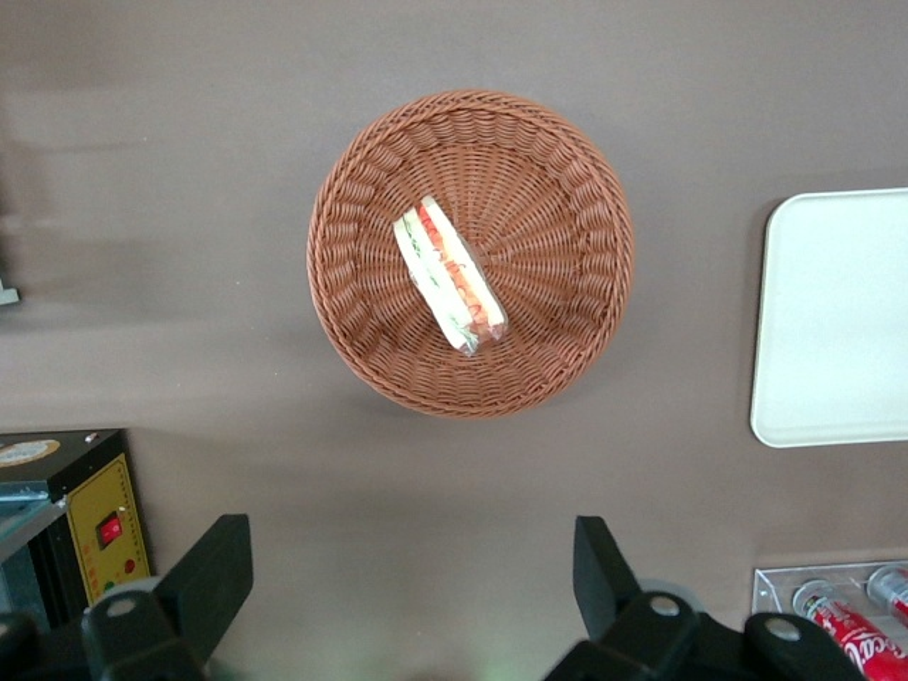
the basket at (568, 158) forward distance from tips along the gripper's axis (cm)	35.5
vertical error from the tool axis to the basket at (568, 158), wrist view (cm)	up: 16.4
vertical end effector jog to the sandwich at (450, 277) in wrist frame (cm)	up: 6.1
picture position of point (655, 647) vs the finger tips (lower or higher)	lower
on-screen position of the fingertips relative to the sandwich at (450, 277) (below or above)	below
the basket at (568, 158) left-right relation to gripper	right
